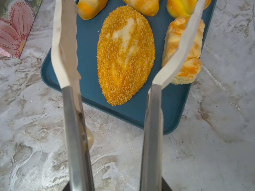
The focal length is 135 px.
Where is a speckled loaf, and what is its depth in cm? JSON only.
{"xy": [125, 54], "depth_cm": 19.9}
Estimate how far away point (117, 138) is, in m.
0.238
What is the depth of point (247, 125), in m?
0.237
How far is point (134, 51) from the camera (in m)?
0.195
